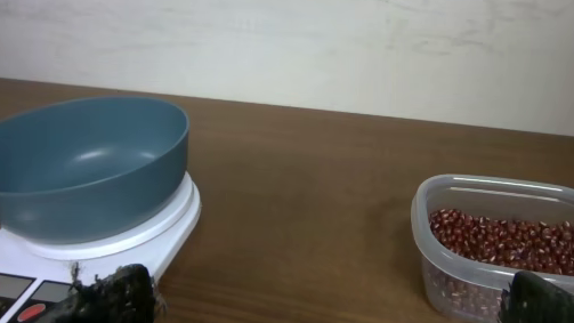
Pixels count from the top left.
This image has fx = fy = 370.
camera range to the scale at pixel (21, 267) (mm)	281
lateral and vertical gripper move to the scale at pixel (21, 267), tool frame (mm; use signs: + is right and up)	[-240, -127]
